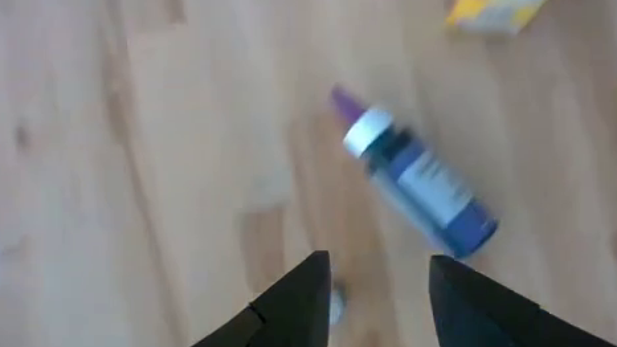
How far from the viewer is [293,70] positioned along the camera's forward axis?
27.8cm

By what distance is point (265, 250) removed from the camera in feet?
0.900

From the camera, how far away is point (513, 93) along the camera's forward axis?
255 millimetres

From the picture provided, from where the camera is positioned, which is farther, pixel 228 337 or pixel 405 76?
pixel 405 76

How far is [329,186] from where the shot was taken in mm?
270

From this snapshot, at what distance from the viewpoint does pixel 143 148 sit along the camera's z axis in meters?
0.291

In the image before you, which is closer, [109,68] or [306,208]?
[306,208]

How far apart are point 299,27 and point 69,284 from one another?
0.228 meters

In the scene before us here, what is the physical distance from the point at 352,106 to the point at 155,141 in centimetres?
13.1

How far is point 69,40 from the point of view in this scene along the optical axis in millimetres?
303

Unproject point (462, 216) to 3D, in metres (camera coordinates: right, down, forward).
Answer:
(0.083, 0.023, 0.223)

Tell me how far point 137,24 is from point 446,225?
0.236 meters

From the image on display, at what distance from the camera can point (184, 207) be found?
0.284 metres

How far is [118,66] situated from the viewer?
29.6 cm

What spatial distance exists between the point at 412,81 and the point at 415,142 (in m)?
0.050

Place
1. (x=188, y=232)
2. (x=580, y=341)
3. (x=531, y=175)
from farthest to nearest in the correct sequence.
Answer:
1. (x=188, y=232)
2. (x=531, y=175)
3. (x=580, y=341)

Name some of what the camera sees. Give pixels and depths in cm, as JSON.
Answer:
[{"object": "violet-capped bottle", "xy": [421, 188], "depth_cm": 22.7}]

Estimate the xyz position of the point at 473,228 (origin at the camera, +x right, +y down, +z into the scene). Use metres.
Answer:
(0.088, 0.029, 0.222)
